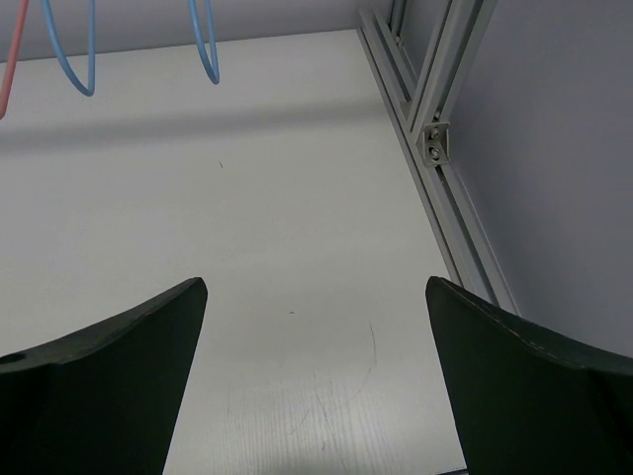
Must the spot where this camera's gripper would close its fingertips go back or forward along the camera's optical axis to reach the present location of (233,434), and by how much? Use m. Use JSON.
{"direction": "forward", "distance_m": 0.231}

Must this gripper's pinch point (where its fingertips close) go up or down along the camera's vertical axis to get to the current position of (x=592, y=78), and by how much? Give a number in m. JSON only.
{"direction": "up", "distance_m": 0.158}

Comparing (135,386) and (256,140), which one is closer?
(135,386)

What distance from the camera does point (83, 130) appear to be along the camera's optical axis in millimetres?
580

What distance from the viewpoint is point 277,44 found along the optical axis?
2.256ft

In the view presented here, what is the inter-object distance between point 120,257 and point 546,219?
0.494m

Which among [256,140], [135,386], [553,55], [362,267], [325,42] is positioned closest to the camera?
[135,386]

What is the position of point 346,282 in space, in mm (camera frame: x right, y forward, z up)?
(35, 464, -48)

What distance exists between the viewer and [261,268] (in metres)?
0.471

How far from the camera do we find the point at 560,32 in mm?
356

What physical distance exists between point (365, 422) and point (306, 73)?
1.763 feet

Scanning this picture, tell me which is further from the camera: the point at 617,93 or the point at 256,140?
the point at 256,140

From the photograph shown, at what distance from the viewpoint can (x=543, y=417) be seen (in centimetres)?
7.4

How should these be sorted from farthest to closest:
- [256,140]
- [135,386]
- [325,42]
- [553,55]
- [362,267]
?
[325,42] > [256,140] > [362,267] > [553,55] > [135,386]

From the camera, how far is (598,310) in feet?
1.157

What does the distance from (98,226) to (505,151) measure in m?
0.519

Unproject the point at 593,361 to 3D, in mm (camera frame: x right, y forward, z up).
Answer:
(52, 72, -22)

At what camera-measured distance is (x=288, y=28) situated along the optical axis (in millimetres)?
714

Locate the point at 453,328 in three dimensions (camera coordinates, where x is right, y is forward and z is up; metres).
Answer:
(0.043, 0.123, -0.027)

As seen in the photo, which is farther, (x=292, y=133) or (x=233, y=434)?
(x=292, y=133)

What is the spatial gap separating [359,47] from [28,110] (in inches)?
21.77

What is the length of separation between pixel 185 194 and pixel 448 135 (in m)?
0.359

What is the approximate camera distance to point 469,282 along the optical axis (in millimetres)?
438

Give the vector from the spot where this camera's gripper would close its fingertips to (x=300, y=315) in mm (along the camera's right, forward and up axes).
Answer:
(-19, 294, -66)

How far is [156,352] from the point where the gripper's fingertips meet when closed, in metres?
0.062

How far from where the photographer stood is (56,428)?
68 mm

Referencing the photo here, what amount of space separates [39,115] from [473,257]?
669mm
